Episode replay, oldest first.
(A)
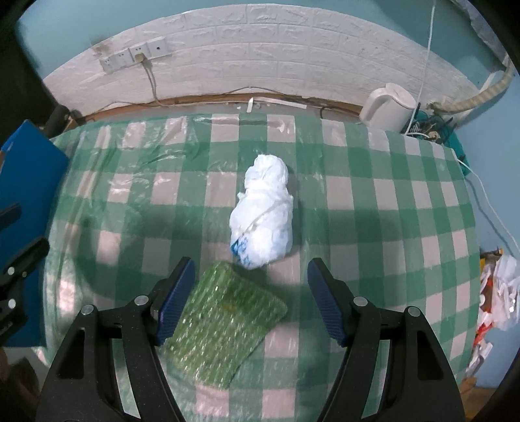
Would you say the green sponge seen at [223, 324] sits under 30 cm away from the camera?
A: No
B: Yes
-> B
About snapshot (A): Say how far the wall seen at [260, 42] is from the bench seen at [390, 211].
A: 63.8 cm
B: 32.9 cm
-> A
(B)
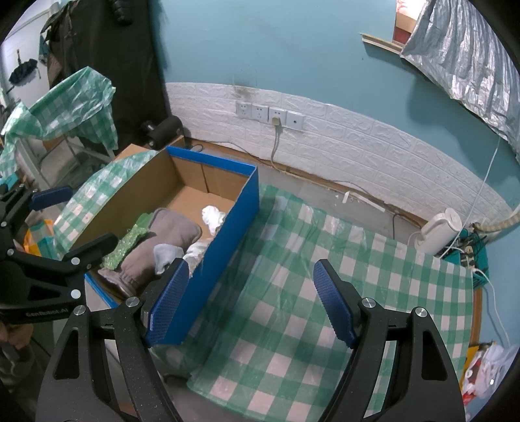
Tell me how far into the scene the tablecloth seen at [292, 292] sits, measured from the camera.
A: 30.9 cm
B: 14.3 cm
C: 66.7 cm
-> A
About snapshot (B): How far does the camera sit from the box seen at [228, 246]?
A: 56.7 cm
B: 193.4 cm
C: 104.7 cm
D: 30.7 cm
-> D
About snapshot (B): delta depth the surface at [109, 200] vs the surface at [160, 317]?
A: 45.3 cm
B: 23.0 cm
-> B
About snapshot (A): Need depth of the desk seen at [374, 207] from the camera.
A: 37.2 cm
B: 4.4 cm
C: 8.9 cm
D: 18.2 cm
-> D
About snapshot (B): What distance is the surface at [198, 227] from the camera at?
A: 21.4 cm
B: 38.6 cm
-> B
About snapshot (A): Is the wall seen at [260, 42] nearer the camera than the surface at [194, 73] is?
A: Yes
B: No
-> A
